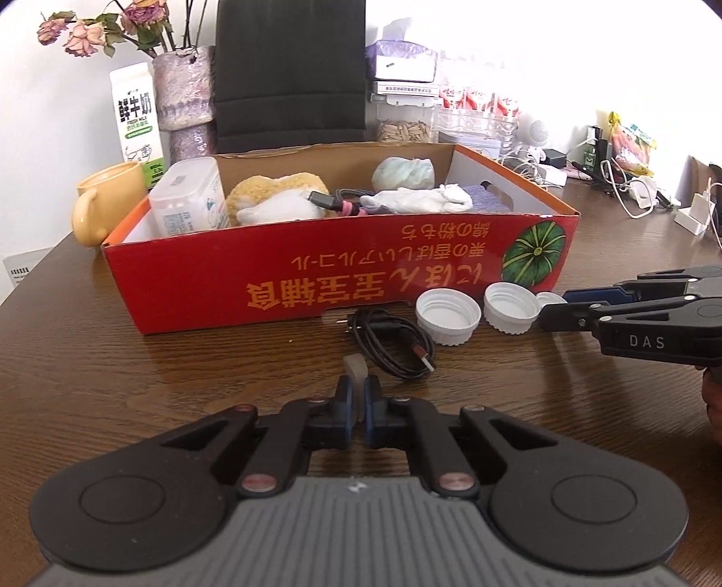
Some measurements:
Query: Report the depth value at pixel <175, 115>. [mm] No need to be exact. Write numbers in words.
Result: four hundred forty-five millimetres
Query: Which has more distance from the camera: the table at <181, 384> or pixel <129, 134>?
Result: pixel <129, 134>
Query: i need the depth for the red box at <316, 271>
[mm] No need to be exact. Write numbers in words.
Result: one hundred ninety-four millimetres
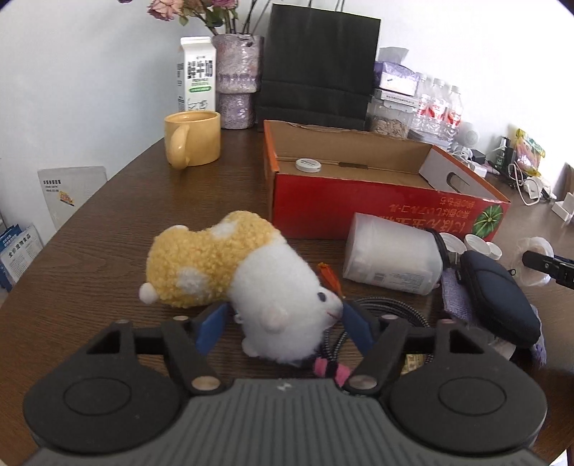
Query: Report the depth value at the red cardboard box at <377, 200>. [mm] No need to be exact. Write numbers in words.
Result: two hundred forty-six millimetres
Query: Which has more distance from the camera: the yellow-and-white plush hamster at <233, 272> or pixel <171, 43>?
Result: pixel <171, 43>
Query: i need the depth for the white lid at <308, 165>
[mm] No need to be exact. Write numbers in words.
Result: four hundred twelve millimetres
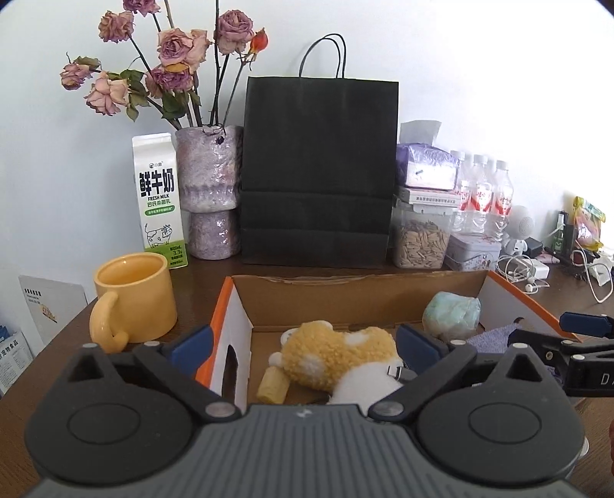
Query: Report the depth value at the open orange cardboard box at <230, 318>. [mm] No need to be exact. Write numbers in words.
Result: two hundred forty-seven millimetres
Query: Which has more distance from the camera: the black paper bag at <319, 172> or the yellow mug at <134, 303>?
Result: the black paper bag
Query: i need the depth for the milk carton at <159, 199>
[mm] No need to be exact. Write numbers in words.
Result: four hundred thirteen millimetres
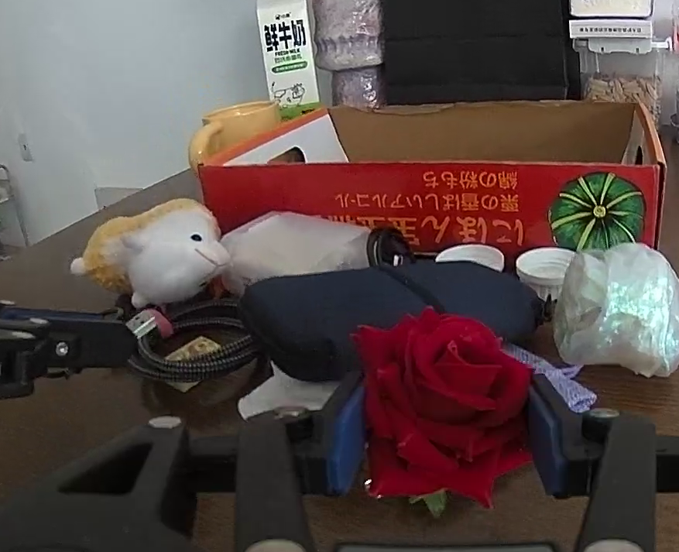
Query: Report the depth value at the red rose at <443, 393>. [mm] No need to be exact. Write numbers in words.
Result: one hundred twenty-four millimetres
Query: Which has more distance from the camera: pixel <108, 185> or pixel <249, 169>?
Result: pixel <108, 185>
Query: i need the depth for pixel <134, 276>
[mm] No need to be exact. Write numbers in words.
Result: three hundred thirty millimetres
